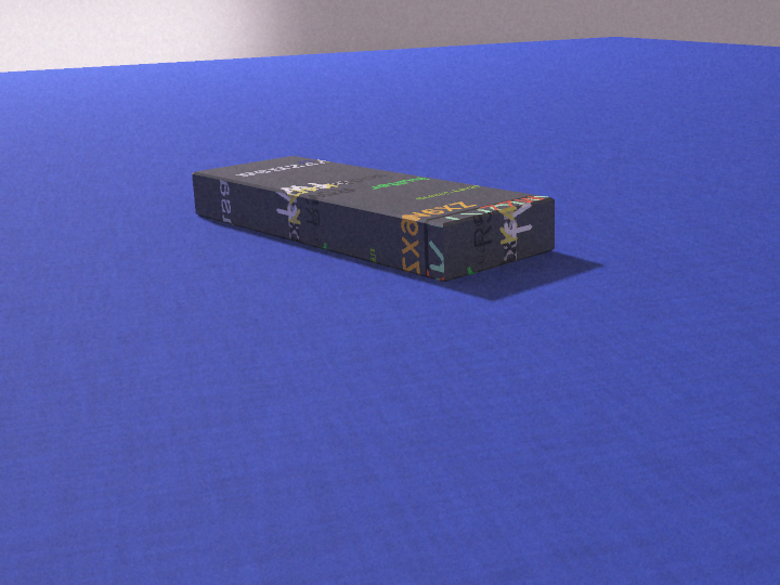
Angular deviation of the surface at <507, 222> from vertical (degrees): 0°
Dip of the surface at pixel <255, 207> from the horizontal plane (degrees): 90°
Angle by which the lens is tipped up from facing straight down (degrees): 73°
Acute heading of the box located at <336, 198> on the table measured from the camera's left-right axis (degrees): 50°
